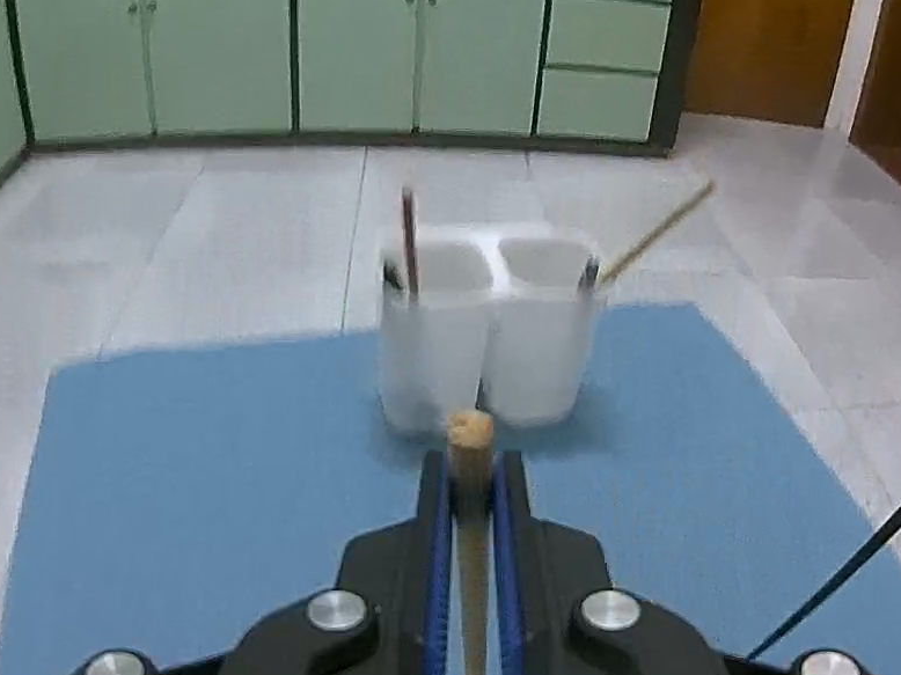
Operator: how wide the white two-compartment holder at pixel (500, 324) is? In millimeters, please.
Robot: 140 millimeters
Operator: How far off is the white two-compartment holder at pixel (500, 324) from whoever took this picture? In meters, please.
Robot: 0.449 meters
